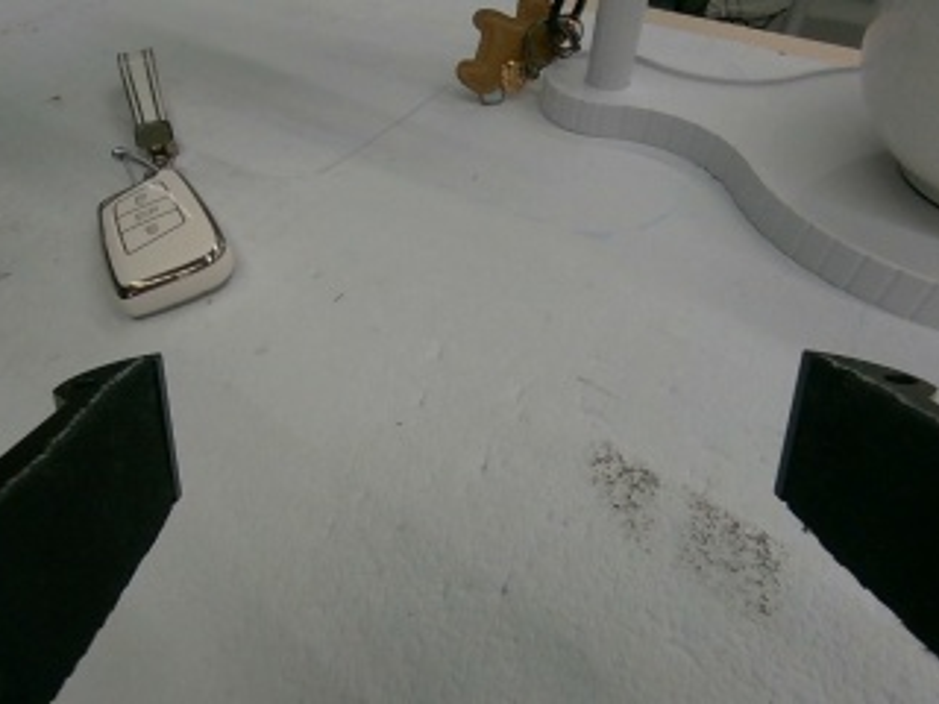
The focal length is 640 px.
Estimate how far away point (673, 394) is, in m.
0.19
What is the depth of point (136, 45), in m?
0.37
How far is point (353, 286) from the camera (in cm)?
22.3
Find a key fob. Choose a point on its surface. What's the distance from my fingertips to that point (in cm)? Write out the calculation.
Where the fingertips would meet: pixel (457, 388), depth ≈ 11.2 cm
Key fob: pixel (168, 253), depth ≈ 21.2 cm
Ahead = object depth − fingertip depth = 21.2 − 11.2 = 10.0 cm
Right of the fingertips ≈ -8.8 cm
Down from the fingertips ≈ -3.9 cm
Total distance = √(ahead² + right² + down²) = √(10.0² + (-8.8)² + (-3.9)²) = 13.9 cm
